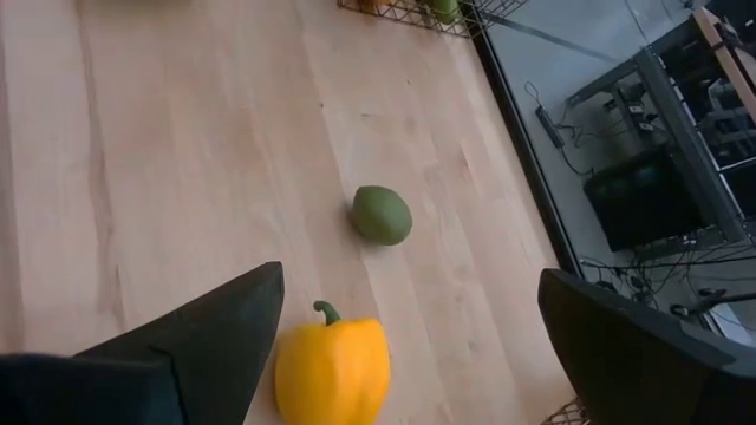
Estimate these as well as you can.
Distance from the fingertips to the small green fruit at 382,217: 9 in.
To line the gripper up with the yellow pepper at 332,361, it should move 2 in to the left and 4 in down.
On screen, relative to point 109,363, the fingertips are higher.
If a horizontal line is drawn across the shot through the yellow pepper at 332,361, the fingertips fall above it.
